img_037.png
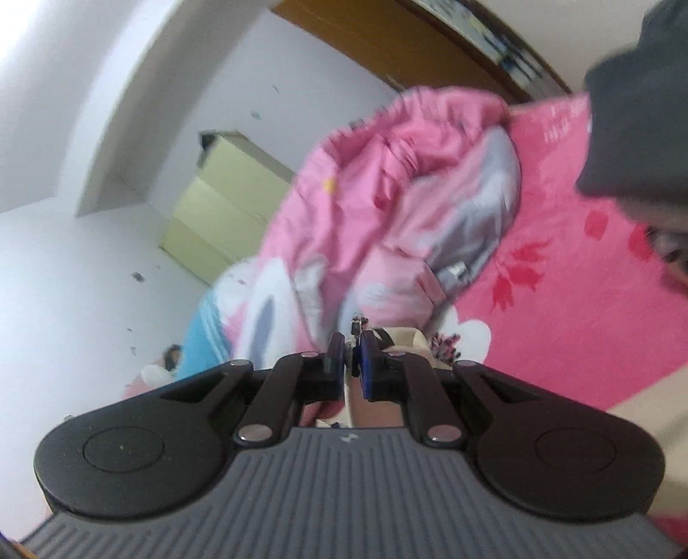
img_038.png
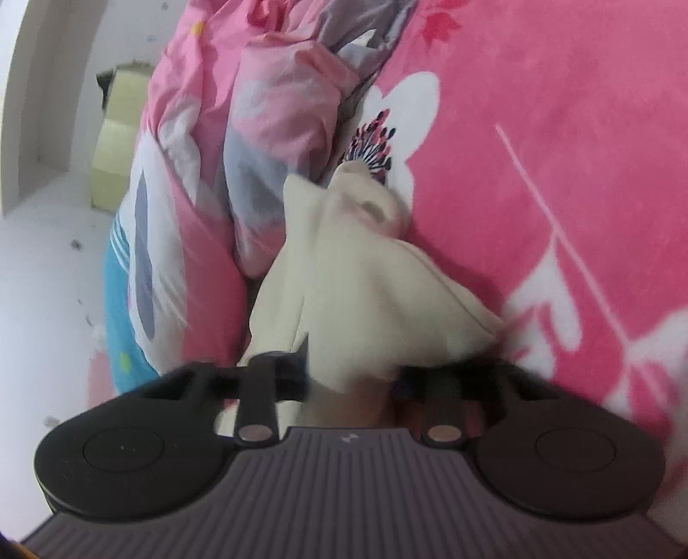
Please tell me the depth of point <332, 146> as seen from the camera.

36.5 centimetres.

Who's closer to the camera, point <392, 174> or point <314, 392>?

Point <314, 392>.

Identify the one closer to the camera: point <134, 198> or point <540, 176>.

Point <540, 176>.

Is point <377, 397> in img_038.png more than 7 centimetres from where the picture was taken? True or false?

True.

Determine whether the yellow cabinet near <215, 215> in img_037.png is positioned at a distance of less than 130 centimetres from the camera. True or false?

False.

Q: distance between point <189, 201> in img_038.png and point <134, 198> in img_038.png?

12.7 centimetres.

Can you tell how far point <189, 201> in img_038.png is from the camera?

39.0 centimetres.

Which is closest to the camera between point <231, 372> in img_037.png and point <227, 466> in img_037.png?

Point <227, 466> in img_037.png.

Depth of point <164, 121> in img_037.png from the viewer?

233.7 centimetres.

